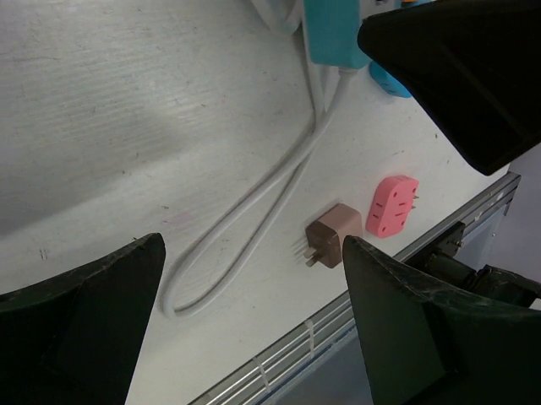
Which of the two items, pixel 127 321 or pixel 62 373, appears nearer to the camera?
pixel 62 373

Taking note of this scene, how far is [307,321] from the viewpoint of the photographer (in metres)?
0.371

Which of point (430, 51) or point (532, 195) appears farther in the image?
point (532, 195)

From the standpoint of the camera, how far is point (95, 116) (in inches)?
6.19

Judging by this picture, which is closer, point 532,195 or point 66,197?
point 66,197

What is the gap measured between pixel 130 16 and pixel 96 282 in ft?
0.400

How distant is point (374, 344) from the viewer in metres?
0.107

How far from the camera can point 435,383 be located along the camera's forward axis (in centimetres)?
7.1

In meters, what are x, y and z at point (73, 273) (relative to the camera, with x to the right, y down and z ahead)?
(-0.056, 0.020, 0.096)

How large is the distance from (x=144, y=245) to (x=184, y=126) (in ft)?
0.275

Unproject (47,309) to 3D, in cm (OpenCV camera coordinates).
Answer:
(-4.7, 2.3, 7.1)

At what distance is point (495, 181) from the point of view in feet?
1.926

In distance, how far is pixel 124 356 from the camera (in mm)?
110

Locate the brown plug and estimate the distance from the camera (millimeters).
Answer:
(332,245), 283 millimeters

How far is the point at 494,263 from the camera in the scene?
0.726 m

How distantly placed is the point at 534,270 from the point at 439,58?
750 millimetres

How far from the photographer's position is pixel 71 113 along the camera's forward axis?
5.93 inches

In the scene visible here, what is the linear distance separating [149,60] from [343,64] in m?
0.106
